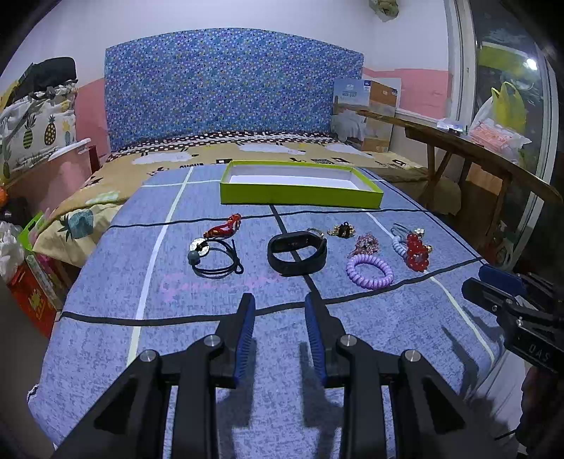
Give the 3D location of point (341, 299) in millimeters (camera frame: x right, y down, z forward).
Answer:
(56, 51, 185)

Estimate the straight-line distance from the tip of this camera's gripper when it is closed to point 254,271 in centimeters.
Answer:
8.4

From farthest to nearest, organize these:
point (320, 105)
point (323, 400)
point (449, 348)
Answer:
point (320, 105)
point (449, 348)
point (323, 400)

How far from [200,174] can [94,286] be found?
35.6 cm

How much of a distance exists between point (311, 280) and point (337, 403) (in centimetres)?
11.7

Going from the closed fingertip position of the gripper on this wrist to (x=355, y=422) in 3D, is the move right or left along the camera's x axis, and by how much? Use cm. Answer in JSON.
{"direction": "right", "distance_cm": 2.1}

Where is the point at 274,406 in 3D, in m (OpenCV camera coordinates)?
(-0.003, 0.101, 0.107)

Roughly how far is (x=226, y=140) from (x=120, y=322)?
50.73 inches

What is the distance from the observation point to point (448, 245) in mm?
278

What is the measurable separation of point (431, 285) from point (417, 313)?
0.192 feet

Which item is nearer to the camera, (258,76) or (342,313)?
(342,313)

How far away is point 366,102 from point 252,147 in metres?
0.82

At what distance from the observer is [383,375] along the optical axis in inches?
2.45

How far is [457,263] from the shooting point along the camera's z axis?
241mm

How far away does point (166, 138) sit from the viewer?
1215mm

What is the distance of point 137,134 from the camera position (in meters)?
1.11

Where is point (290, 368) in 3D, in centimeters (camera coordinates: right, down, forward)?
(0.8, 8.4, 13.0)

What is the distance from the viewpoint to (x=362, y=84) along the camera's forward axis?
1.07 m

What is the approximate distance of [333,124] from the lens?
1.49 metres

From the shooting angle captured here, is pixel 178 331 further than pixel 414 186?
No

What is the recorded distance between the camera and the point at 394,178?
0.79m

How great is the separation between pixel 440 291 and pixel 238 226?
262mm

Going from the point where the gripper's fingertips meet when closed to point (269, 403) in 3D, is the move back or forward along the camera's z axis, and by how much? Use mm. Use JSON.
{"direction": "back", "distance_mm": 22}

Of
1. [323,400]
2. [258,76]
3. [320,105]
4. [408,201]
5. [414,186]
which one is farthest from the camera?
[320,105]

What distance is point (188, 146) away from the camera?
1.07m

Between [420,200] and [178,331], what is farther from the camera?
[420,200]

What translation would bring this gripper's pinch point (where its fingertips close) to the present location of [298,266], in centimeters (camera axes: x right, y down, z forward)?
(1.9, -1.3, 7.6)
